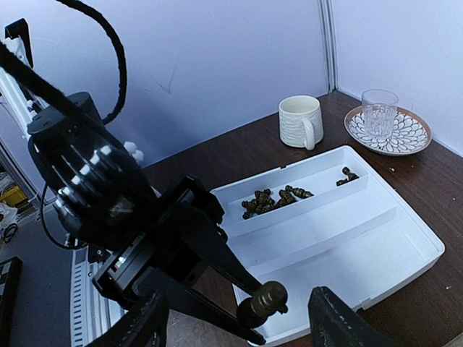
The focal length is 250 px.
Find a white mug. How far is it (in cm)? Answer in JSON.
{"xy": [301, 126], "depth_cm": 48.9}
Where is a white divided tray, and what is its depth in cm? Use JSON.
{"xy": [352, 238], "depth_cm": 32.5}
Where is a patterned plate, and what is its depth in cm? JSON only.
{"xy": [410, 137], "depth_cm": 45.3}
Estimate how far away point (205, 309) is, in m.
0.115
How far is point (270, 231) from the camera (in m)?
0.376
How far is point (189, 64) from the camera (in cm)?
57.4
